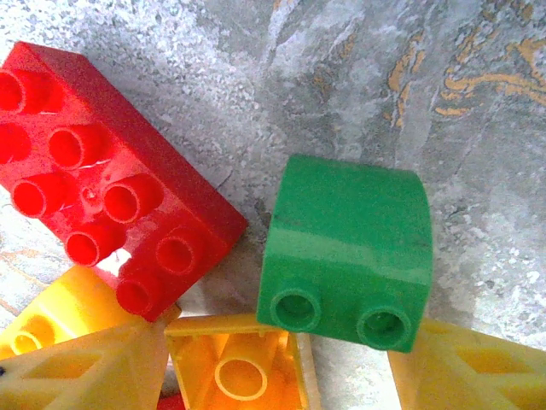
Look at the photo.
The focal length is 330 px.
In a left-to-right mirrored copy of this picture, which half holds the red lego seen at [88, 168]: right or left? right
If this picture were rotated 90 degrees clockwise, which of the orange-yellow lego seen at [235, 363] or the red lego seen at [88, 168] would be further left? the orange-yellow lego
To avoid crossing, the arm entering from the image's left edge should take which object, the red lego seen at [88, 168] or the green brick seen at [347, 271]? the red lego
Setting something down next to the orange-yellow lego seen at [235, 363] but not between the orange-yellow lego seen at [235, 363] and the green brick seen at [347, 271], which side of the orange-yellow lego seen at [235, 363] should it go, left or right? left
